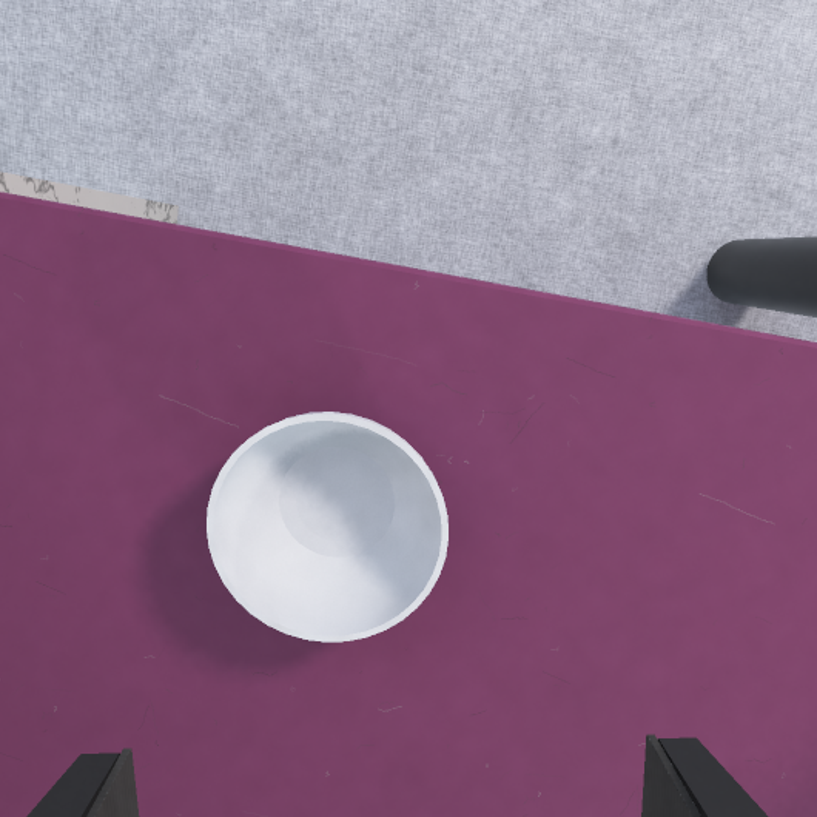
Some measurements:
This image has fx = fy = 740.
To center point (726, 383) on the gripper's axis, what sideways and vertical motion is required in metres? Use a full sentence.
Lining up the fingers on point (726, 383) means moving them 0.157 metres right and 0.031 metres up.
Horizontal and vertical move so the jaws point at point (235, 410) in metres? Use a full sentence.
Before approaching point (235, 410), the arm must first move 0.073 metres left and 0.016 metres up.
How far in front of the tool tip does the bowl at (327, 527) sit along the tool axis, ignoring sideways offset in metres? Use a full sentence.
The fingertips would come level with the bowl after a forward move of 0.237 metres.
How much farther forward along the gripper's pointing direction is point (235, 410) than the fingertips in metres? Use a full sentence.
Looking down the gripper's axis, the fingertips are behind point (235, 410) by 0.242 metres.
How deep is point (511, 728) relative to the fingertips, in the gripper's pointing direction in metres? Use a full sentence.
In the gripper's forward direction, the gap from the tips to point (511, 728) measures 0.239 metres.
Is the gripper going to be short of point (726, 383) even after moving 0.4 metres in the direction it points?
nope
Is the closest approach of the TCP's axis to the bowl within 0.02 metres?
nope
